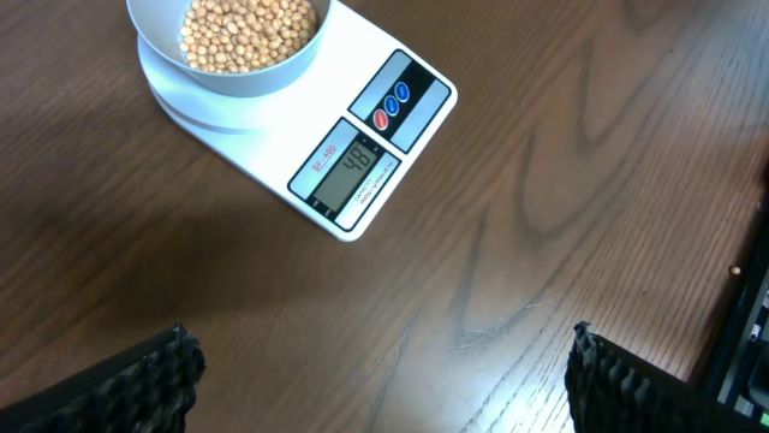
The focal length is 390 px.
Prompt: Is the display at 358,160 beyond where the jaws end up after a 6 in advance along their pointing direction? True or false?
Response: true

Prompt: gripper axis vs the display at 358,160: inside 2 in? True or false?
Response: true

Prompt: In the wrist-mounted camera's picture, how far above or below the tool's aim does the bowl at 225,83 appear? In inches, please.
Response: 1.7 in up

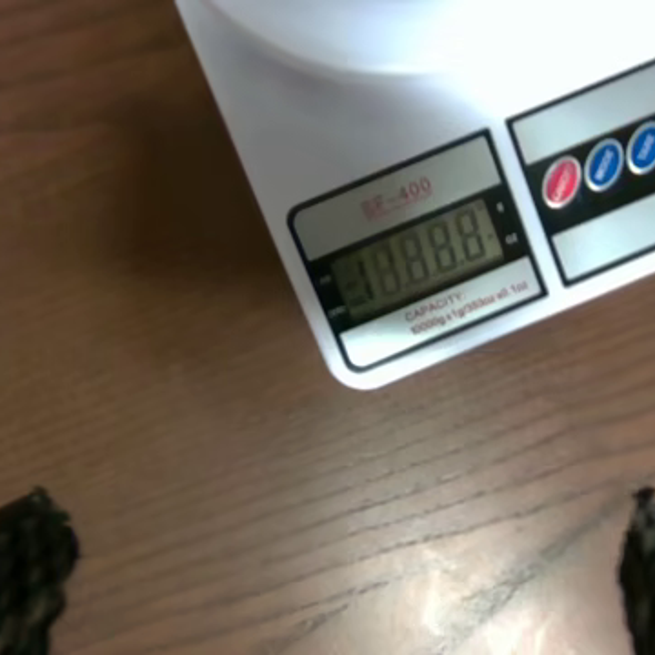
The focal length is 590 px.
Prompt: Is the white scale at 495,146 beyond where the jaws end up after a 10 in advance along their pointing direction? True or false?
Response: false

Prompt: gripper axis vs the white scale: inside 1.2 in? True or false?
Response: false

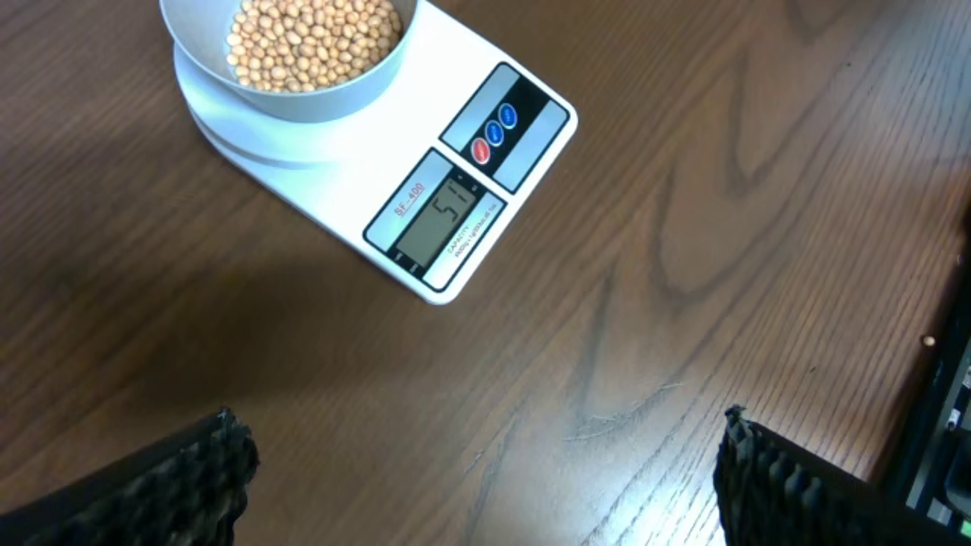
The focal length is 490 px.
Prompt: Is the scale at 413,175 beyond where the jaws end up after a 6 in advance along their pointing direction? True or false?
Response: true

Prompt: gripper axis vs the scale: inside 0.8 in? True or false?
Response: false

